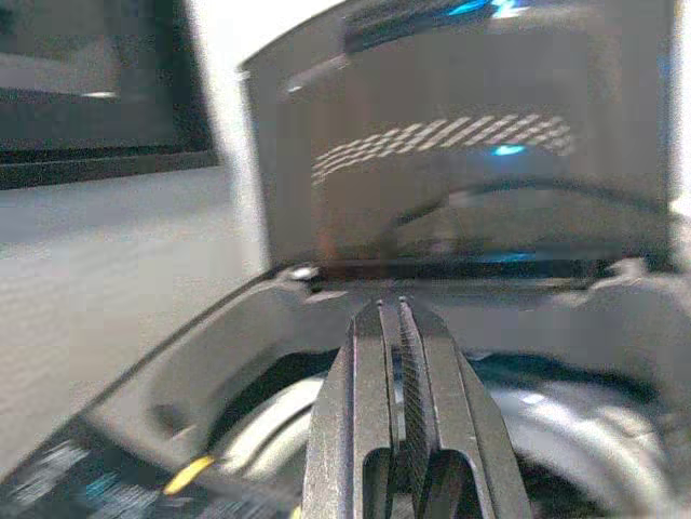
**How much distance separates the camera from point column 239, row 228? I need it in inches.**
Approx. 29.4 inches

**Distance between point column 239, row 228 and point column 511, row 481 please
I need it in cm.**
Approx. 71.7 centimeters

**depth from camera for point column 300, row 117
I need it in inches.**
Approx. 20.1 inches

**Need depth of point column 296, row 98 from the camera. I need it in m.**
Approx. 0.509 meters

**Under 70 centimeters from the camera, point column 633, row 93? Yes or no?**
Yes

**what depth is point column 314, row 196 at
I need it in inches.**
Approx. 20.8 inches

